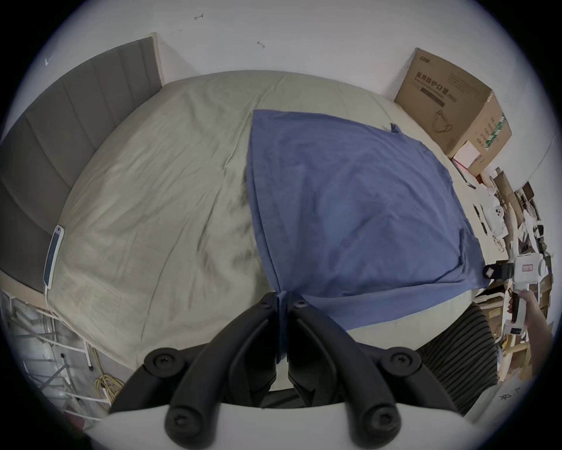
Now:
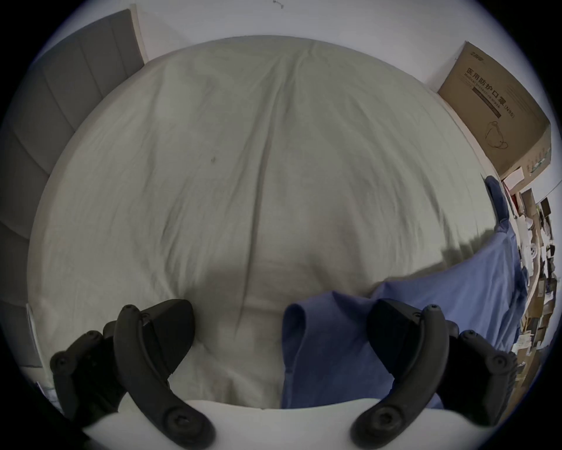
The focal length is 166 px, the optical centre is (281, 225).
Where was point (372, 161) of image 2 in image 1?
[280, 132]
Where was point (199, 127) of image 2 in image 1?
[221, 125]
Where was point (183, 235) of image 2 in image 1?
[219, 149]
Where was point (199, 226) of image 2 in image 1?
[224, 147]
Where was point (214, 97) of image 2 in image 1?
[225, 115]
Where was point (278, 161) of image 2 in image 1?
[247, 134]
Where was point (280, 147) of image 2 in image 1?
[248, 131]
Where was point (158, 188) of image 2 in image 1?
[209, 140]
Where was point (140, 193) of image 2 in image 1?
[202, 142]
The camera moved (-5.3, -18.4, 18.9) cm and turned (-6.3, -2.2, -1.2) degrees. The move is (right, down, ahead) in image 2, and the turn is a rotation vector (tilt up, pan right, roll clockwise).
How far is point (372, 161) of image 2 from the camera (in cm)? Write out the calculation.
Same point in image 1: (280, 132)
Lens distortion: too large to triangulate
Estimated depth: about 10.6 cm
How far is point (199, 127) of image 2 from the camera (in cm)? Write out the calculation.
Same point in image 1: (221, 125)
Lens distortion: too large to triangulate
Estimated depth: about 10.7 cm
